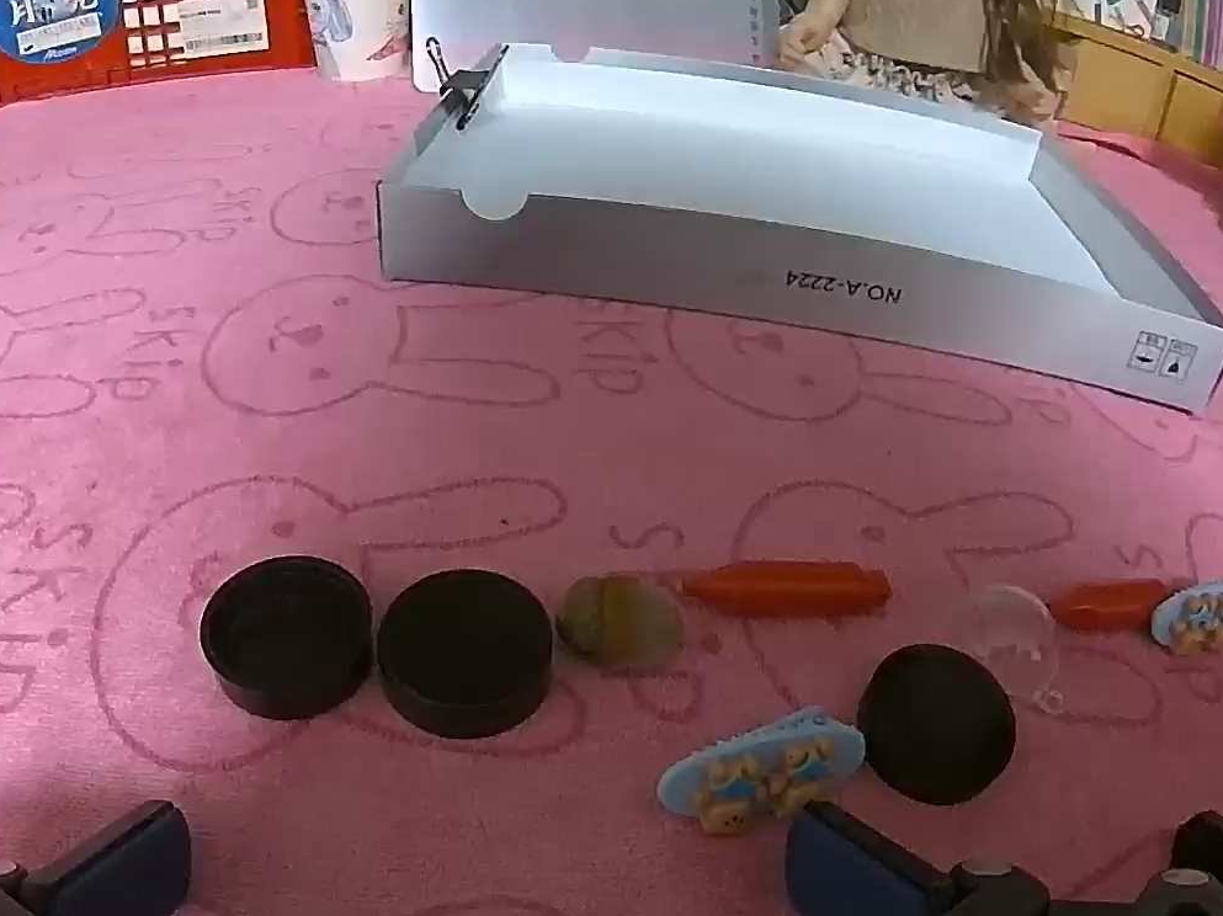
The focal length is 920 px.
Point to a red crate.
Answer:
(69, 3)
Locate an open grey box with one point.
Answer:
(796, 292)
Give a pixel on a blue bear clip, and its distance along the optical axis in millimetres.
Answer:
(759, 772), 153 mm
